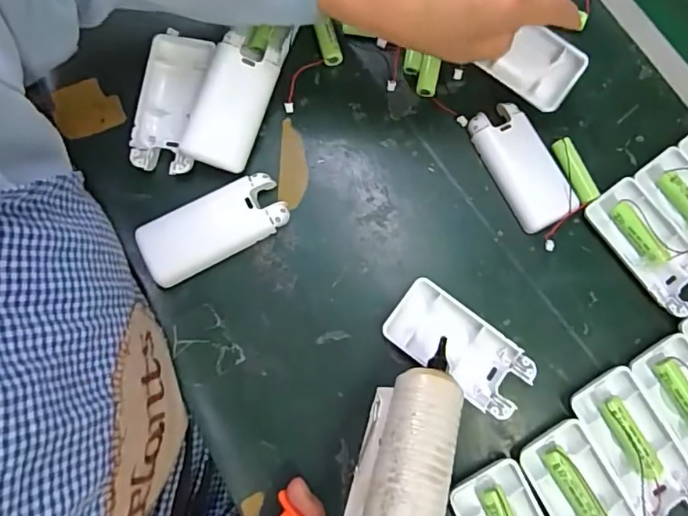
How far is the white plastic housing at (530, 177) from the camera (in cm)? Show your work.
Edges: (479, 112), (548, 227)
Physical size ≈ 9.6 cm
Size in the image = √((548 − 479)² + (227 − 112)²) = 134 px
Focal length ≈ 520 px
Distance = focal length × physical size / size in the image = 520 × 9.6 / 134 = 37.3 cm
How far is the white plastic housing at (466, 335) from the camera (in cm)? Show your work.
Edges: (389, 315), (517, 409)
Physical size ≈ 10.2 cm
Size in the image = √((517 − 389)² + (409 − 315)²) = 159 px
Distance = focal length × physical size / size in the image = 520 × 10.2 / 159 = 33.4 cm
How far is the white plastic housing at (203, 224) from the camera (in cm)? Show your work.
Edges: (148, 272), (285, 204)
Physical size ≈ 10.3 cm
Size in the image = √((285 − 148)² + (272 − 204)²) = 153 px
Distance = focal length × physical size / size in the image = 520 × 10.3 / 153 = 35.0 cm
